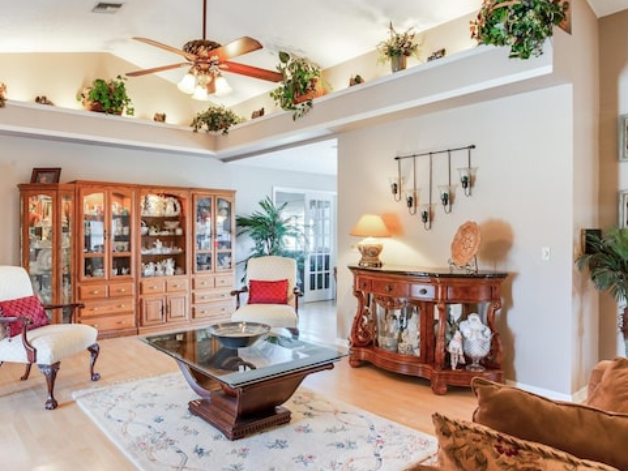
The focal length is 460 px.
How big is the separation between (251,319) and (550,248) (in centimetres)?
283

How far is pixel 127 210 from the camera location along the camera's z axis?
18.9ft

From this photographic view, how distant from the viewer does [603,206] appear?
13.1 feet

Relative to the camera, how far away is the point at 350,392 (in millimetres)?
3805

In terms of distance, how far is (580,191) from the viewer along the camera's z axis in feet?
12.2

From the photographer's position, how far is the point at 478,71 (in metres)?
3.56

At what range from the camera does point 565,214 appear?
3627 mm

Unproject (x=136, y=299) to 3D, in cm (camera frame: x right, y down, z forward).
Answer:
(-225, 81, 573)

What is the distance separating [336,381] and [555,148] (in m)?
2.61

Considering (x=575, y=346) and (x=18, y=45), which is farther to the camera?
(x=18, y=45)

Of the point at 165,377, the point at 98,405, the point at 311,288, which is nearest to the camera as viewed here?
the point at 98,405

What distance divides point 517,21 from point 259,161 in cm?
454

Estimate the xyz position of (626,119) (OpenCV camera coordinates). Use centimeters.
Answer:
(252, -94, 386)

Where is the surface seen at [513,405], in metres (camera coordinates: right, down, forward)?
(0.52, 0.45, 1.24)

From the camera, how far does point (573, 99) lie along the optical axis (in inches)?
142

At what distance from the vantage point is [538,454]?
1.05 metres

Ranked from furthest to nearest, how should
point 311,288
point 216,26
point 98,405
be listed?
point 311,288, point 216,26, point 98,405

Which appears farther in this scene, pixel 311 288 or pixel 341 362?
pixel 311 288

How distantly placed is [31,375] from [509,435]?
4.23m

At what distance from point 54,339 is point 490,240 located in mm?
3643

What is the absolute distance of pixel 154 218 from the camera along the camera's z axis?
6.22 metres

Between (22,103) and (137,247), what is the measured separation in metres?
2.05

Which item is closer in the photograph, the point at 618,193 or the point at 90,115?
the point at 618,193
